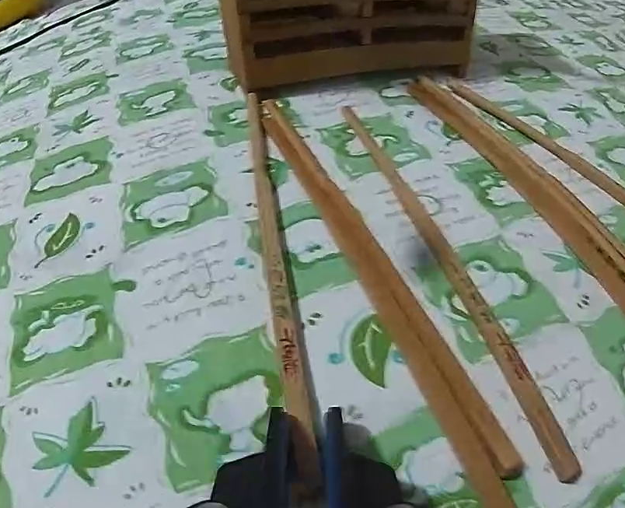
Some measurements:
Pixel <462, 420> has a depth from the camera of 12.1 cm.
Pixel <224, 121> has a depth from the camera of 23.6 cm.
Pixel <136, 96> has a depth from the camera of 26.2 cm.
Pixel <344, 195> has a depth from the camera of 19.2 cm.
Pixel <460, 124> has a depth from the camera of 23.3 cm.
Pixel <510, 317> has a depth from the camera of 15.1 cm.
